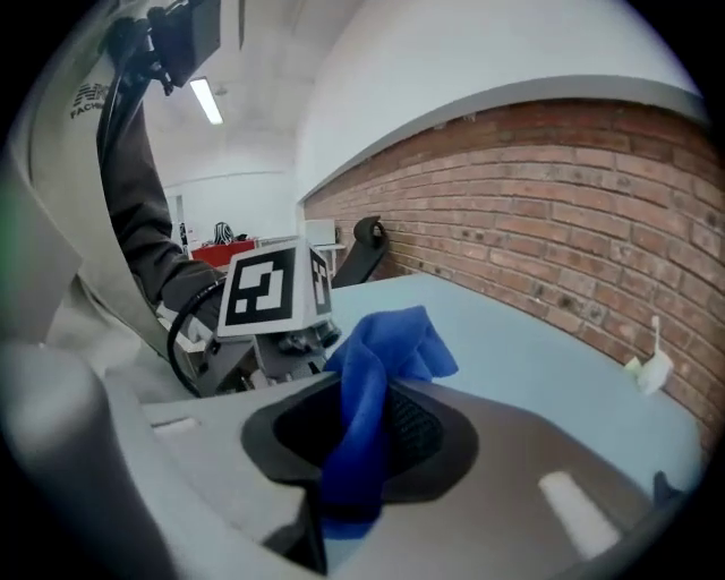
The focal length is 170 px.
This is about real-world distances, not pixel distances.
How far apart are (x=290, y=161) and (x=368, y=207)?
10.494 ft

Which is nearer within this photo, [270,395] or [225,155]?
[270,395]

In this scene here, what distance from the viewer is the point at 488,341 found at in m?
0.342

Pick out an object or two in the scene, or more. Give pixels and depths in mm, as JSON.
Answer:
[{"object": "bright blue cloth", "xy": [367, 397], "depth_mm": 86}]

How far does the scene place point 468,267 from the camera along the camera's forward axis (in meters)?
0.614

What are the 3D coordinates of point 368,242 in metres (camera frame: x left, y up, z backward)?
(-0.032, 0.262, -0.940)

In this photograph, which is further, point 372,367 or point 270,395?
point 372,367

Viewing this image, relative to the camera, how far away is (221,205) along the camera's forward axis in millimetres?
2762

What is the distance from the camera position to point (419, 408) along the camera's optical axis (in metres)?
0.065

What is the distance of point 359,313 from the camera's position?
1.554 ft

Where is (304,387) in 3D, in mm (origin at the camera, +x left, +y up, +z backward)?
(31, -51, -80)

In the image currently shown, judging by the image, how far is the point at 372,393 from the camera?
0.087 m

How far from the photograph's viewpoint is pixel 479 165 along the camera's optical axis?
0.471 metres

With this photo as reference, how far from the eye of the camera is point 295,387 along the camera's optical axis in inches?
3.10

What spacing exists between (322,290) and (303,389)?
0.242ft

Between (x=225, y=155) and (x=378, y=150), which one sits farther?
(x=225, y=155)

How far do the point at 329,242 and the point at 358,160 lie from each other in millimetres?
867

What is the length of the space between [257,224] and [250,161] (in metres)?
1.375
